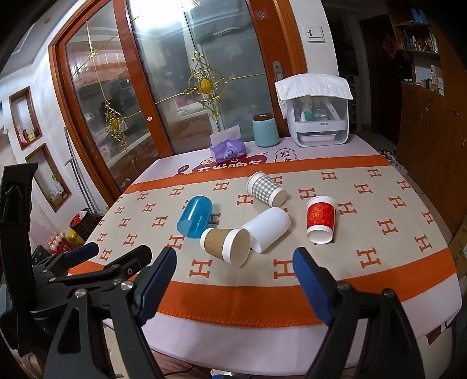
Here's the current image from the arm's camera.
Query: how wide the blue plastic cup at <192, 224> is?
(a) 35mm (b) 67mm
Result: b
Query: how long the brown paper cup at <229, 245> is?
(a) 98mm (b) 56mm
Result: a
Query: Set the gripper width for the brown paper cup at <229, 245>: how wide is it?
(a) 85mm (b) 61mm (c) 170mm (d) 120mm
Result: b
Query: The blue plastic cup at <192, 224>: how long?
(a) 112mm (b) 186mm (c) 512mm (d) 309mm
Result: a
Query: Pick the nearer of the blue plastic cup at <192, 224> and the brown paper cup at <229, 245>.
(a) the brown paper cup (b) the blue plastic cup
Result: a
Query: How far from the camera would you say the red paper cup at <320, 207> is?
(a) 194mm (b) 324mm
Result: b
